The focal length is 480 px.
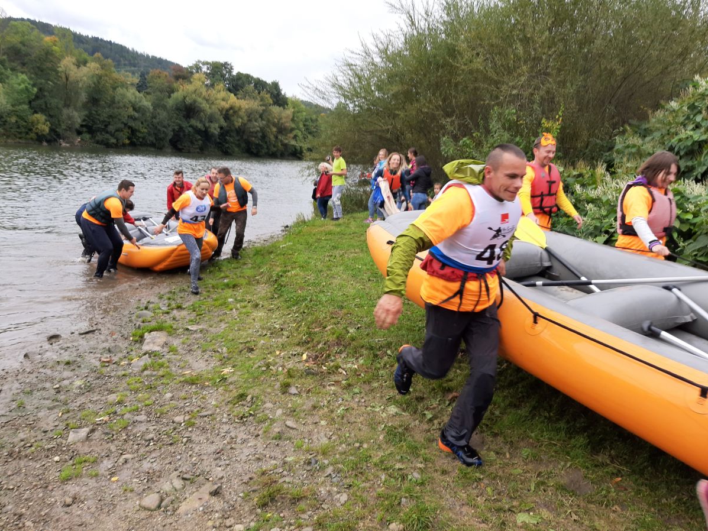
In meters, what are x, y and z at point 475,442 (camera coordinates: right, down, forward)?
(0.81, 1.18, 3.23)

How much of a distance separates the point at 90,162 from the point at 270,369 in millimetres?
31330

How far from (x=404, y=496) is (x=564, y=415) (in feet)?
4.55

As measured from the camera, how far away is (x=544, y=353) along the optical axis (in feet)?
9.77

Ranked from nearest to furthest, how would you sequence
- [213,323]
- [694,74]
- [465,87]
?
[213,323] < [694,74] < [465,87]

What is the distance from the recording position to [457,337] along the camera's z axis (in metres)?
3.06

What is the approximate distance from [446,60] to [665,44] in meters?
5.04

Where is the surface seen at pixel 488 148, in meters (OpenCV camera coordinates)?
(2.92, -2.53, 10.43)

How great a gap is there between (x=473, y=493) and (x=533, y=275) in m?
2.36

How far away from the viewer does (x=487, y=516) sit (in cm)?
259

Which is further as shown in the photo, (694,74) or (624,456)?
(694,74)

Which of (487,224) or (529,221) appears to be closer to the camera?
(487,224)

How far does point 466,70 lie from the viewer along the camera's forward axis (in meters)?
11.4

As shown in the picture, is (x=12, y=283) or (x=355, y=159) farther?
(x=355, y=159)

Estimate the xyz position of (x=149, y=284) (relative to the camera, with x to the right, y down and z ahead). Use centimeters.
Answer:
(-318, 30, 750)

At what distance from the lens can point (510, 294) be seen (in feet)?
10.9

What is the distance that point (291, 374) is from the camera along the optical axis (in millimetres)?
4195

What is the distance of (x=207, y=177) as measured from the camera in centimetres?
816

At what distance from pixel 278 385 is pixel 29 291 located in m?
4.98

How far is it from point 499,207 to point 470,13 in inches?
418

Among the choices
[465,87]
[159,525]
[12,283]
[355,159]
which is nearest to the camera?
[159,525]

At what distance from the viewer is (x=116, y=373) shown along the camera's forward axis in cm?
441

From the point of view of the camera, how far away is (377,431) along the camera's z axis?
3.37m
